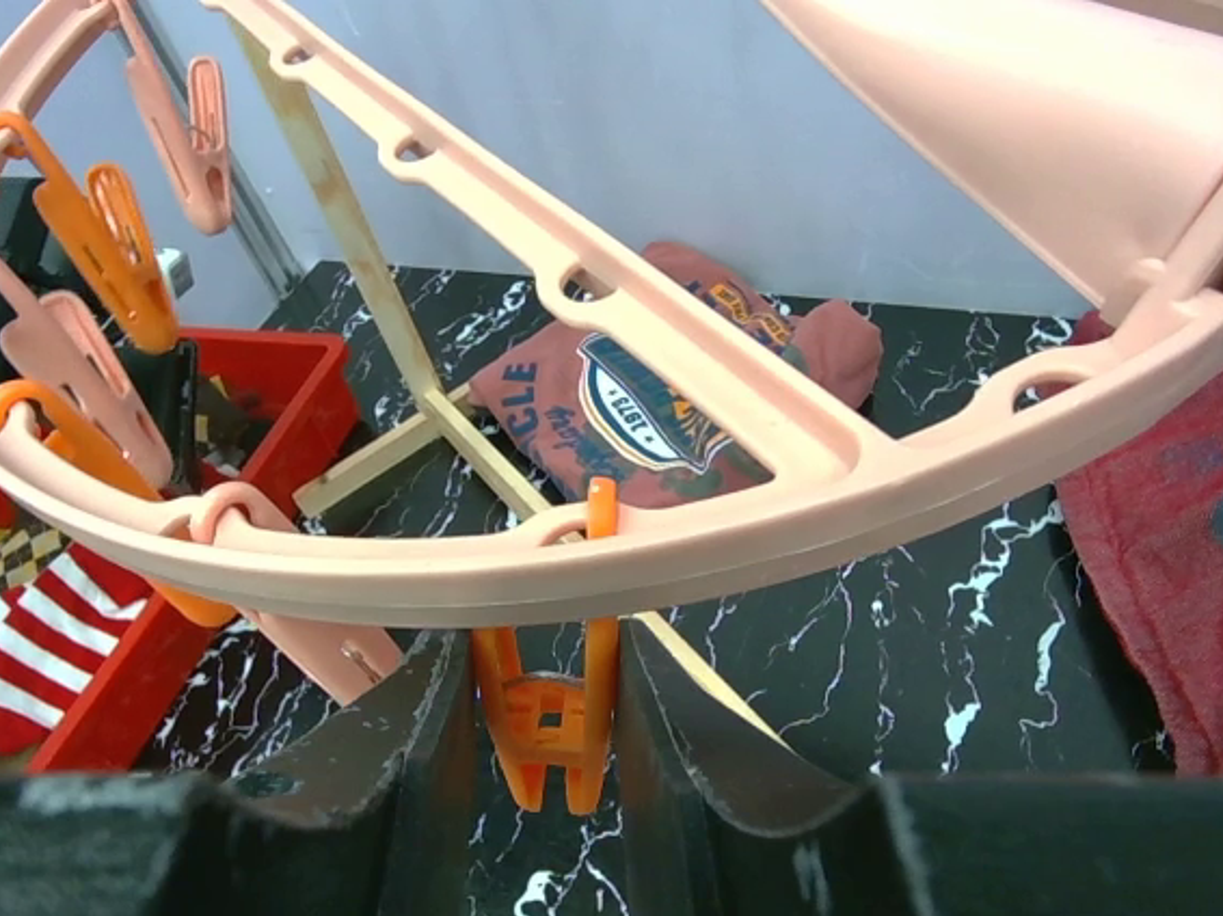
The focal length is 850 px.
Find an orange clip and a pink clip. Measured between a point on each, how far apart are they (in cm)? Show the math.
Orange clip: pixel (562, 750), depth ~ 13.4 cm
Pink clip: pixel (193, 150), depth ~ 28.6 cm
Gap in the image plane ~ 20.6 cm
Depth gap = 28.6 - 13.4 = 15.2 cm
Straight-line distance = sqrt(gap in the image plane**2 + depth gap**2) = sqrt(20.6**2 + 15.2**2) = 25.6 cm
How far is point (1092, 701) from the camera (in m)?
0.448
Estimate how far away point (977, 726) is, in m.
0.456
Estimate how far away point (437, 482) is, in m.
0.674
